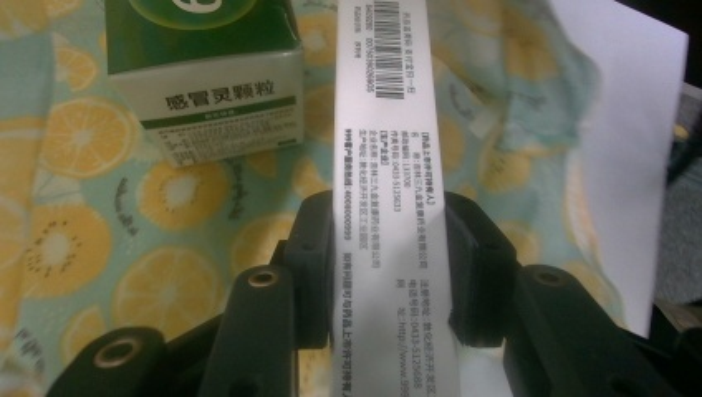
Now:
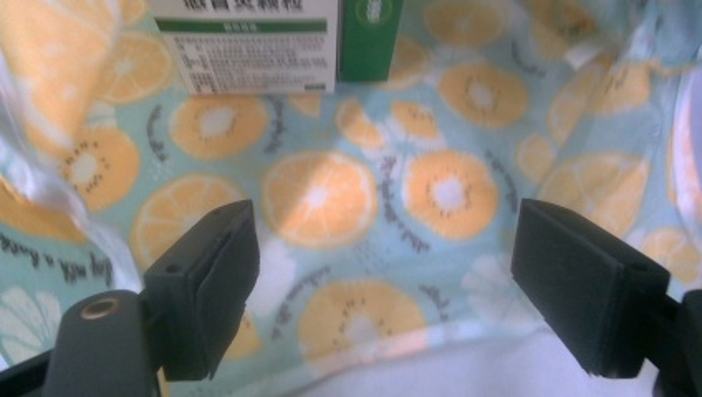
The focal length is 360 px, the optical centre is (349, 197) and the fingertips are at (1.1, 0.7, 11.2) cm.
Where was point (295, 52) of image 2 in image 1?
[269, 122]
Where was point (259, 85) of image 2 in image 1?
[236, 150]
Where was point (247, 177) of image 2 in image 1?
[215, 246]
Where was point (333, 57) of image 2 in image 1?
[301, 118]
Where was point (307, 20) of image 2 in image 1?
[278, 99]
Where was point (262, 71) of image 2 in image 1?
[239, 140]
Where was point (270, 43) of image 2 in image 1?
[247, 120]
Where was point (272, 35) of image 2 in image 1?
[248, 114]
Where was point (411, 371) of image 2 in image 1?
out of view
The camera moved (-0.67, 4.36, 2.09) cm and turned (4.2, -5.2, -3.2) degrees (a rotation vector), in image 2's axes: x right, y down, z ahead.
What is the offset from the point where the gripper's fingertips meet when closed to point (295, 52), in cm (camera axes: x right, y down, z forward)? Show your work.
In image 1: (269, 122)
Lens distortion: small
Without the rotation = (269, 122) rotated by (-4.2, 5.2, 3.2) degrees = (307, 147)
Shift in y = 147 - 52 = 95 px
Pixels from centre = 147 - 197 = -50 px
Depth = (focal length * move down - pixels from centre * move ahead) / shift = (360 * 4.36 - (-50) * 2.09) / 95 = (1569.6 - (-104.5)) / 95 = 1674.1 / 95 = 17.6 cm
Right of the camera = (x - centre x) * depth / focal length = (295 - 349) * 17.6 / 360 = -2.6 cm
Down from the camera = (y - centre y) * depth / focal length = (52 - 197) * 17.6 / 360 = -7.1 cm
From the fingertips = (right, down, depth) - fingertips = (-2.6, -7.1, 17.6) - (1.1, 0.7, 11.2) = (-3.7, -7.8, 6.4) cm
Is that point where the fingertips would close? no
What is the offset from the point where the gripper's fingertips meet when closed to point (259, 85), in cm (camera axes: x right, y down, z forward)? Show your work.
In image 1: (236, 150)
Lens distortion: small
Without the rotation = (236, 150) rotated by (-4.2, 5.2, 3.2) degrees = (274, 172)
Shift in y = 172 - 85 = 87 px
Pixels from centre = 172 - 197 = -25 px
Depth = (focal length * move down - pixels from centre * move ahead) / shift = (360 * 4.36 - (-25) * 2.09) / 87 = (1569.6 - (-52.25)) / 87 = 1621.85 / 87 = 18.6 cm
Right of the camera = (x - centre x) * depth / focal length = (259 - 349) * 18.6 / 360 = -4.7 cm
Down from the camera = (y - centre y) * depth / focal length = (85 - 197) * 18.6 / 360 = -5.8 cm
From the fingertips = (right, down, depth) - fingertips = (-4.7, -5.8, 18.6) - (1.1, 0.7, 11.2) = (-5.8, -6.5, 7.4) cm
Is that point where the fingertips would close? no
